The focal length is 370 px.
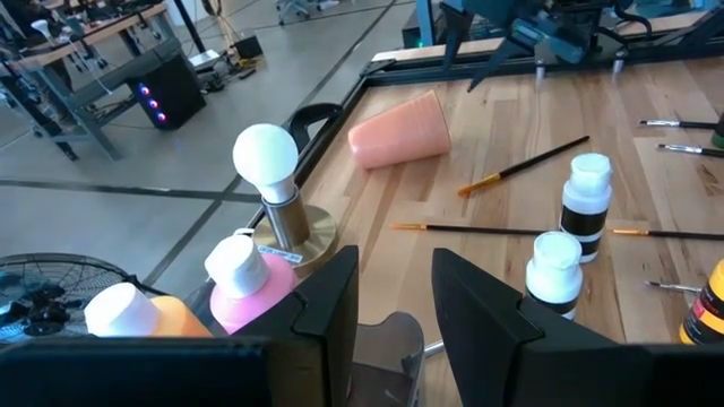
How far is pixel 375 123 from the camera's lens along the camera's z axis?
1.559 ft

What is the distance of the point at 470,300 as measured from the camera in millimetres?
76

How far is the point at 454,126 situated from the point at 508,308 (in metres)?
0.512

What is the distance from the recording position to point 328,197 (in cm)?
49.1

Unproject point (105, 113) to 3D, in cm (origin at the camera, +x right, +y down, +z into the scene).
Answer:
(-219.2, -79.0, 307.5)

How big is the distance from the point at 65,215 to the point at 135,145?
2.890 ft

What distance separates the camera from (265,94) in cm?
330.3

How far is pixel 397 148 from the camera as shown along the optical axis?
1.560 feet

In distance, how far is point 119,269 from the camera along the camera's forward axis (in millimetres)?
1262

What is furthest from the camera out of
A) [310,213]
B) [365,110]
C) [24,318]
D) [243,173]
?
[24,318]

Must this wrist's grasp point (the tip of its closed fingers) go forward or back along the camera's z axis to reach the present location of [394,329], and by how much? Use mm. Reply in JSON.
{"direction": "forward", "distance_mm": 141}

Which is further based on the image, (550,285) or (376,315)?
(376,315)

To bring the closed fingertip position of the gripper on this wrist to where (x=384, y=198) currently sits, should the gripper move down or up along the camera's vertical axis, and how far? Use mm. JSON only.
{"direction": "up", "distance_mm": 29}

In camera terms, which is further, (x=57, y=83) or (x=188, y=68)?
(x=188, y=68)

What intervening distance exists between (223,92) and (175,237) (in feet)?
7.039

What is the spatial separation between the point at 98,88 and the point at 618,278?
11.503ft

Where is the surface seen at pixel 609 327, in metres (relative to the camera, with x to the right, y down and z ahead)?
(0.188, 0.093, 0.278)

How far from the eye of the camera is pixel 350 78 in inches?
122.40

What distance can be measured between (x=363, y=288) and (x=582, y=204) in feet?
0.674

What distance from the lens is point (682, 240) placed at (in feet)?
1.043

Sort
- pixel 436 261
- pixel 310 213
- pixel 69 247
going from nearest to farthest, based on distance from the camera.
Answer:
pixel 436 261, pixel 310 213, pixel 69 247

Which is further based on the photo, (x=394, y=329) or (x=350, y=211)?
(x=350, y=211)

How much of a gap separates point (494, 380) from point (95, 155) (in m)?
3.911

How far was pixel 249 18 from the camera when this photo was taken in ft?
17.480

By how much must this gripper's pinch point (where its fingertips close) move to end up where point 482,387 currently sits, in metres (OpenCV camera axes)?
(0.013, 0.017, -0.037)

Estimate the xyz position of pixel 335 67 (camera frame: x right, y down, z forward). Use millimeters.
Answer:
(-268, -1298, 3402)

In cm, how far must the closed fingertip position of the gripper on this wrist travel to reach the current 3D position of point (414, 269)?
26.3
